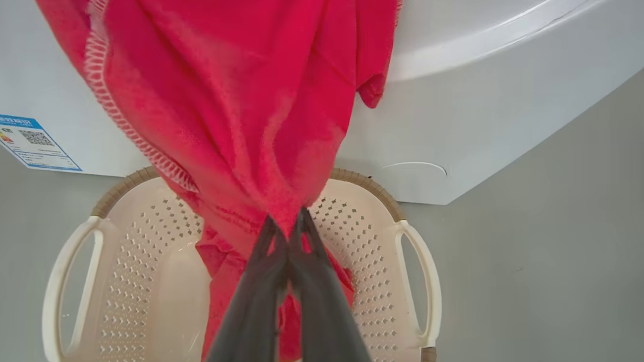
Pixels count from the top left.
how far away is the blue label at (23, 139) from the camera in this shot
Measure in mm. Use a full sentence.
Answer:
In camera coordinates, the blue label at (23, 139) has a depth of 266 mm.
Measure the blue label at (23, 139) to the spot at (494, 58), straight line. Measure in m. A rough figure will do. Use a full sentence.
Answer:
The segment joining the blue label at (23, 139) and the spot at (494, 58) has a length of 0.43 m.
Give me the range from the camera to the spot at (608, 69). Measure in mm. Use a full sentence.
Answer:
The distance between the lens and the spot at (608, 69) is 223 mm.
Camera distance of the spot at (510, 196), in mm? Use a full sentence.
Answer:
Relative to the camera, the spot at (510, 196) sits at a depth of 495 mm.
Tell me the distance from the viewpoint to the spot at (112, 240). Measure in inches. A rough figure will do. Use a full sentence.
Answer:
The spot at (112, 240) appears at a camera distance of 9 in.
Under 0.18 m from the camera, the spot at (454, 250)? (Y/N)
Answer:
N
